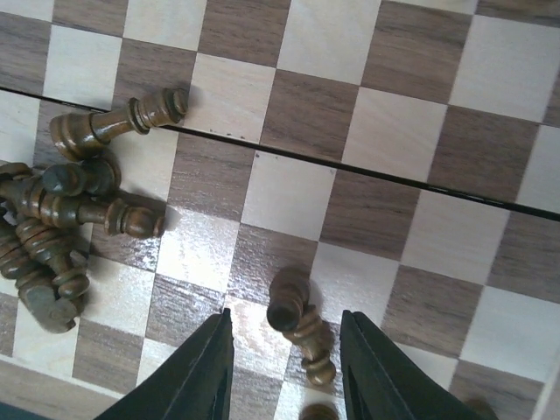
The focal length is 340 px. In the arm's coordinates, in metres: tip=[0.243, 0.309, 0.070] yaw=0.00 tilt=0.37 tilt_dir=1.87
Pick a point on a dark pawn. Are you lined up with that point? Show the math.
Dark pawn: at (289, 290)
Going straight down, the gripper lands at: (290, 314)
Error right in the image ≈ -0.001 m
Error up in the image ≈ 0.005 m
Image right, in the arm's axes = (cos(yaw), sin(yaw)) = (cos(0.00), sin(0.00)) = (1.000, 0.000)
Image up, in the arm's axes = (-sin(yaw), cos(yaw)) = (0.000, 1.000)
Move = error right × image right + error up × image up = -0.001 × (1.000, 0.000) + 0.005 × (0.000, 1.000) = (-0.001, 0.005) m
Goal = tip + move = (0.243, 0.309) + (-0.001, 0.005) = (0.242, 0.314) m
Distance to move = √((-0.001)² + 0.005²) = 0.005 m
Lined up (within 0.02 m)? 0.005 < 0.02, so yes
